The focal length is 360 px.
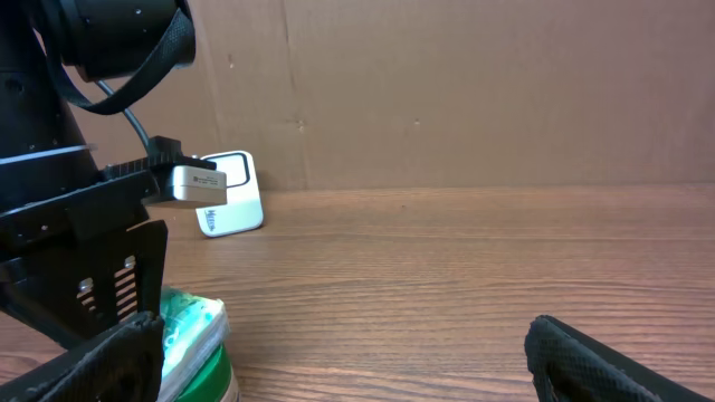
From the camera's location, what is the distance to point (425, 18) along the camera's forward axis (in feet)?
1.703

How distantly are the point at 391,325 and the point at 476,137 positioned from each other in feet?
1.183

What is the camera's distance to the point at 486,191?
59.8 centimetres

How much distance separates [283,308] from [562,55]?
510 mm

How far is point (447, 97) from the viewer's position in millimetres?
562

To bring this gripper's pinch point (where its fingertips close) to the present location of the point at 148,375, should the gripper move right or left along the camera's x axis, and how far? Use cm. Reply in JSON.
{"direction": "left", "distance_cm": 5.0}

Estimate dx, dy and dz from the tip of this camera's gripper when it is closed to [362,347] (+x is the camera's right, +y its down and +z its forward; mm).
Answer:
(7, 98, 230)

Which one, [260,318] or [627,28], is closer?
[260,318]

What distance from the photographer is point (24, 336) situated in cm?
36.7

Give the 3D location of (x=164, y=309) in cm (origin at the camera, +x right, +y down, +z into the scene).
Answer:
(-11.6, 6.7, 22.0)

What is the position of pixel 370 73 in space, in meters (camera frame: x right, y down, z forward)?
(0.025, -0.196, 0.562)

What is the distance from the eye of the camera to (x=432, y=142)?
59.4cm

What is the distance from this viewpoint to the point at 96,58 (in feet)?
0.590

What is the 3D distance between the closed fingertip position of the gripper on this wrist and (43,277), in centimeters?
14.4

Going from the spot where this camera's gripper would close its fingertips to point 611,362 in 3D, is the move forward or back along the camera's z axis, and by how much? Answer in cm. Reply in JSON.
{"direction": "back", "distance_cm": 2.7}

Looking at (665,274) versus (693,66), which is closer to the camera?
(665,274)

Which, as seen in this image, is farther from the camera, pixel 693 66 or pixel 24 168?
pixel 693 66

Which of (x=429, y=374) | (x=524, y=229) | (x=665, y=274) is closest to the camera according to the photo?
(x=429, y=374)

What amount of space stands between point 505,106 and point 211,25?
473 mm

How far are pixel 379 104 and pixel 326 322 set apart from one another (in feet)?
1.179

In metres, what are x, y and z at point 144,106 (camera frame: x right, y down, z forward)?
(-0.372, -0.165, 0.638)

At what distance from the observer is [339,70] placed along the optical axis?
566mm

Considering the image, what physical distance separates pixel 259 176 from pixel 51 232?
523mm

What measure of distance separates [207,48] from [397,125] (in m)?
0.330

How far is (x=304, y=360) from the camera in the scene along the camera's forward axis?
316mm

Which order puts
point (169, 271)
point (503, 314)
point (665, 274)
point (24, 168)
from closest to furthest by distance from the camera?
point (24, 168) < point (503, 314) < point (665, 274) < point (169, 271)

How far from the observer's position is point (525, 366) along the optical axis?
0.963 ft
